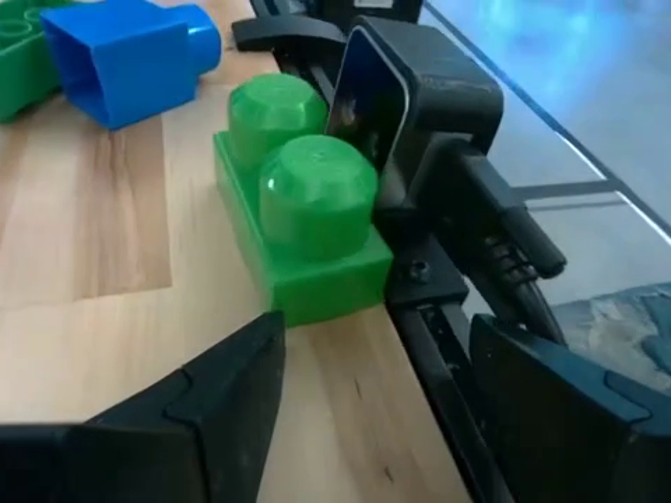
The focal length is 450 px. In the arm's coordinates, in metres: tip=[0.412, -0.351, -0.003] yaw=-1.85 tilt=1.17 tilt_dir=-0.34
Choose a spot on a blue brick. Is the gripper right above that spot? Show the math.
Blue brick: at (134, 49)
Spot straight below the gripper: (382, 346)
Gap right in the picture ~ -0.085 m
Gap up in the picture ~ 0.090 m
Picture right, in the arm's axes = (cos(yaw), sin(yaw)) = (cos(-1.85), sin(-1.85)) = (-0.276, -0.961)
Picture up, in the arm's axes = (-sin(yaw), cos(yaw)) = (0.961, -0.276)
Move = gap right * picture right + gap up * picture up = -0.085 * (-0.276, -0.961) + 0.090 * (0.961, -0.276) = (0.110, 0.057) m
Target = tip + move = (0.412, -0.351) + (0.110, 0.057) = (0.522, -0.294) m
Distance to move = sqrt(0.110**2 + 0.057**2) = 0.124 m
Lined up (within 0.02 m)? 0.124 >= 0.02, so no
